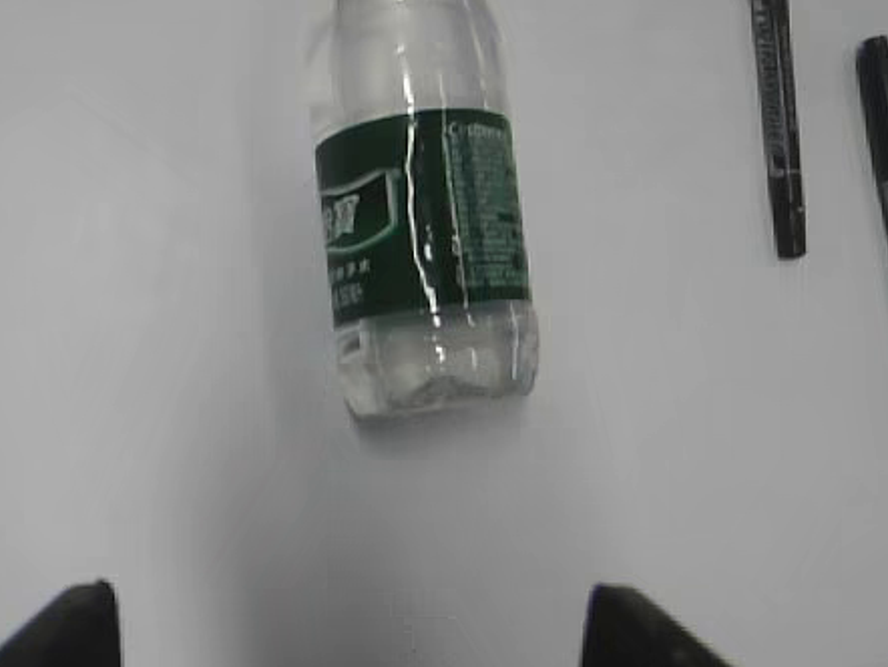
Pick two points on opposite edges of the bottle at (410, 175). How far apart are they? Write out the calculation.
Real size: about 5.5 cm
Opposite edges: (321, 185), (514, 165)
Size in pixels = sqrt((514 - 321)^2 + (185 - 165)^2) = 194 px
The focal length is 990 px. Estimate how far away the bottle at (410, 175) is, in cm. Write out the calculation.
Depth = focal length * real size / size in pixels = 990 * 5.5 / 194 = 28.1 cm
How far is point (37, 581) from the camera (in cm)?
30.9
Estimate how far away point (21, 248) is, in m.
0.313
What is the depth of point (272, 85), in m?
0.323
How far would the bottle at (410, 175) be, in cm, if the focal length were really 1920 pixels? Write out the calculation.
Depth = focal length * real size / size in pixels = 1920 * 5.5 / 194 = 54.4 cm
